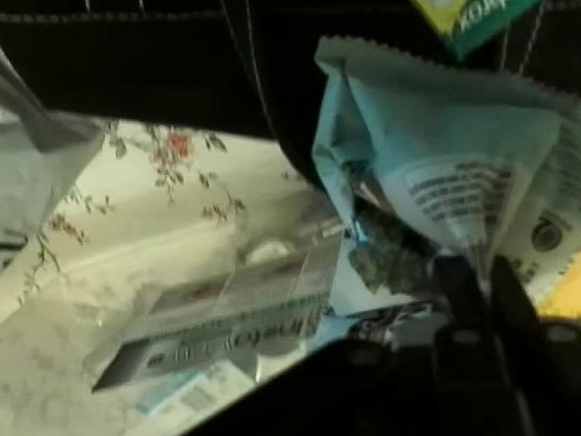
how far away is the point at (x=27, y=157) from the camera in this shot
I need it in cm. 42.0 cm
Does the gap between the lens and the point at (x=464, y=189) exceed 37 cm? no
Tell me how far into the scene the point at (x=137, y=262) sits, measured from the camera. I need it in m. 0.590 m
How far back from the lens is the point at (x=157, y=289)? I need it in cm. 60.0 cm
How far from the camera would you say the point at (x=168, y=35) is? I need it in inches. 14.3 in
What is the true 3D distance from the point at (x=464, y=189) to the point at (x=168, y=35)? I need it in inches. 9.3 in
